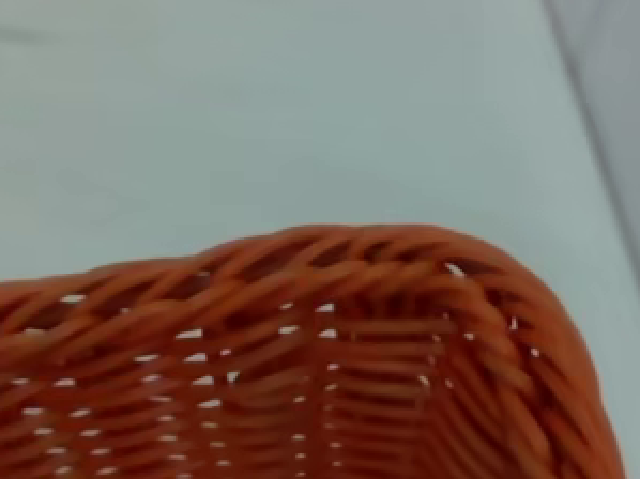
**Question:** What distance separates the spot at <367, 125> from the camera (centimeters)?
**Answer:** roughly 51.7 centimeters

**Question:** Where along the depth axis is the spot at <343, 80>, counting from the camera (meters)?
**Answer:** roughly 0.532 meters

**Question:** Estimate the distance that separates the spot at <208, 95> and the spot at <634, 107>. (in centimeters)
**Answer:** roughly 16.1 centimeters

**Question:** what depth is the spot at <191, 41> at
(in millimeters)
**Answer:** roughly 524 millimeters

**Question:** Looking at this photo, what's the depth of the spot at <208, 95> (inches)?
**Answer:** roughly 19.8 inches

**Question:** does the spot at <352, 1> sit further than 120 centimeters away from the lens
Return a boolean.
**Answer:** false

